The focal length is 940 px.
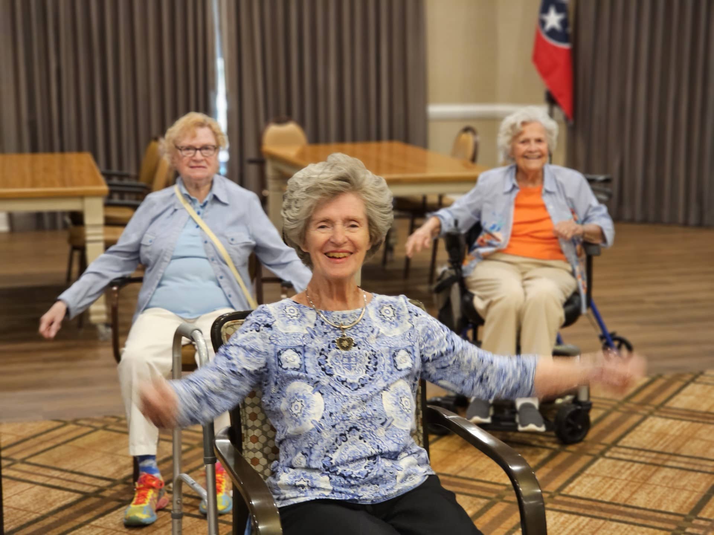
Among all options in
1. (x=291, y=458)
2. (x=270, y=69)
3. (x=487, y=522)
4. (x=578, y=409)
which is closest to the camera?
(x=291, y=458)

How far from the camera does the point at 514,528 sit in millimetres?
2678

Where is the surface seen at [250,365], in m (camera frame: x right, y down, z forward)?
(-0.21, 0.19, 1.81)

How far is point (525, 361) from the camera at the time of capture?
1884 mm

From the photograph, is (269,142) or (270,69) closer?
(269,142)

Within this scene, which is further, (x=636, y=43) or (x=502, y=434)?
(x=636, y=43)

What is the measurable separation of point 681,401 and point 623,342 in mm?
422

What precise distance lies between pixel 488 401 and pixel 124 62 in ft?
18.6

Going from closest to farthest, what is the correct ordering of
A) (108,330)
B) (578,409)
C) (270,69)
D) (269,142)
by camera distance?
(578,409) → (108,330) → (269,142) → (270,69)

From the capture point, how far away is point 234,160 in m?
8.41

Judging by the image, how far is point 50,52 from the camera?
7.82 meters

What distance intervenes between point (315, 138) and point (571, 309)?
5401 millimetres

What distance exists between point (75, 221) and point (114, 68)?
3011 millimetres

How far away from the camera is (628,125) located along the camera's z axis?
8.08m

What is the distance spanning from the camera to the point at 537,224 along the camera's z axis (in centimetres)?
363

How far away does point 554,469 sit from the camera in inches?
123

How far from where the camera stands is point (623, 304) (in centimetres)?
536

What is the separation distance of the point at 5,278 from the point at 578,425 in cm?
423

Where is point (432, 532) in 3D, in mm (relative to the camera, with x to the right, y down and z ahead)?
(140, 493, 1738)

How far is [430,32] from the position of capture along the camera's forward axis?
29.0ft

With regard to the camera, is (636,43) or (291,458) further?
(636,43)

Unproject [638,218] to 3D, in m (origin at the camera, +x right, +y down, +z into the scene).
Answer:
(2.47, -0.43, 8.21)

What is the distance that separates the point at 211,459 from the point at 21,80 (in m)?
6.55
